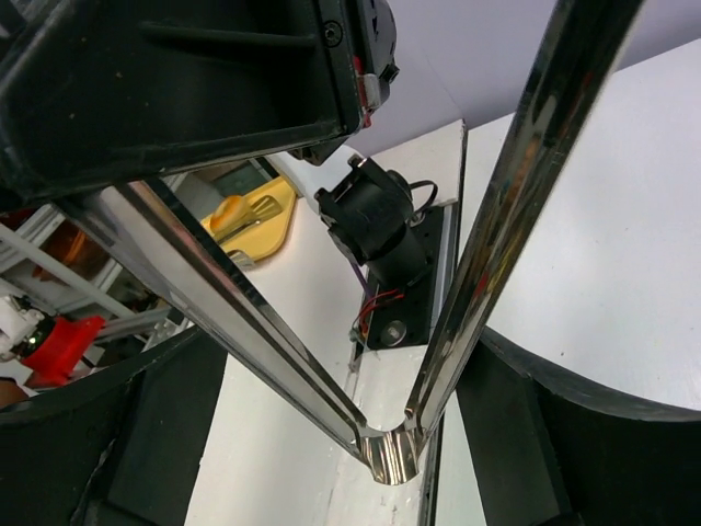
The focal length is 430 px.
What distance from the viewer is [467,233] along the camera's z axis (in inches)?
19.37

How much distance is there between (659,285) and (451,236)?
214mm

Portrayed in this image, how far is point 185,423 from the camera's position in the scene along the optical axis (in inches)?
4.33

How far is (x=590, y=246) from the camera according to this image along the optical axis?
0.39 meters

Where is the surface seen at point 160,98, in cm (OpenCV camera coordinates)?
(-3.6, -3.2, 8.1)

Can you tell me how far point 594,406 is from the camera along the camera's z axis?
69 mm

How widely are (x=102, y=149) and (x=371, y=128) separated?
26.43 inches

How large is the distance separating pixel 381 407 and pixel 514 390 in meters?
0.34

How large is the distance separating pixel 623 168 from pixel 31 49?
482 mm

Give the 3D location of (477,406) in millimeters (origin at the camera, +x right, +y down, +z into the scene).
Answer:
(33, 37, 115)

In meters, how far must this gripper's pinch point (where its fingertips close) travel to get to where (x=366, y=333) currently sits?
0.33

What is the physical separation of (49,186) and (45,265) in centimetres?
173.7

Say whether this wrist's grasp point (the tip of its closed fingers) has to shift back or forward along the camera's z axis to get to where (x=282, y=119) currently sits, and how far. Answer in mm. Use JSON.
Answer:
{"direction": "back", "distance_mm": 30}

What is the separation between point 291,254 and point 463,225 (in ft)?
0.93

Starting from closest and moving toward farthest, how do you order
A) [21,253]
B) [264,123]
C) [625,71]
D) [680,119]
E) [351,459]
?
[264,123], [351,459], [680,119], [625,71], [21,253]

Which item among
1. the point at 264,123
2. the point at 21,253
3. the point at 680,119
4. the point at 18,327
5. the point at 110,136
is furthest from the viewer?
the point at 21,253

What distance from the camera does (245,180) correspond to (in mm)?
2240

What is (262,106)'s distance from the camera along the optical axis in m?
0.11

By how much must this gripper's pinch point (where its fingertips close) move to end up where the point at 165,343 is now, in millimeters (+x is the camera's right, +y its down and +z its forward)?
(-43, 1, -37)

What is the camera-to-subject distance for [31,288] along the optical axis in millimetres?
1639

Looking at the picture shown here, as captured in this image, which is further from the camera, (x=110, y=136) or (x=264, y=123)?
(x=264, y=123)

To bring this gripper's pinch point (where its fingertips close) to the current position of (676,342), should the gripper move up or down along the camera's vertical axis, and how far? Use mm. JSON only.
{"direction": "down", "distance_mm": 34}

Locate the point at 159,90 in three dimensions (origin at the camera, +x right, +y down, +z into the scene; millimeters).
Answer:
(-36, -33, 81)

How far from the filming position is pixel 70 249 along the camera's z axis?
1.59 meters

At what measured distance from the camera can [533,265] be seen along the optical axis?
41.1 centimetres

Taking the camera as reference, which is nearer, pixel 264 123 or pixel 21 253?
pixel 264 123

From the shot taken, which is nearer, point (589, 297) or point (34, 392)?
point (589, 297)
